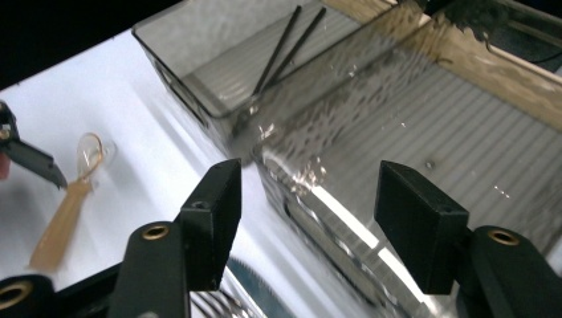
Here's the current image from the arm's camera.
1. depth of the amber translucent spoon at <70, 204>
Roughly is fine. Answer in a sentence.
From the lens, the amber translucent spoon at <70, 204> is about 25cm away.
2. I need to know: is point <60, 163> nearer the camera than point <39, 82> is? Yes or no?
Yes
3. Point <109, 235> and point <400, 85>: which of them is farther from the lens? Answer in a sentence.
In terms of distance to the camera, between point <109, 235> and point <400, 85> the larger belongs to point <400, 85>.
4. Give the depth of point <374, 190> relative to the camera. Roughly is fine. Answer in a sentence.
Seen from the camera, point <374, 190> lies at a depth of 24cm.
5. For this image, determine the depth of point <182, 159>. Roughly is fine. Answer in a sentence.
The distance from the camera to point <182, 159> is 28cm.
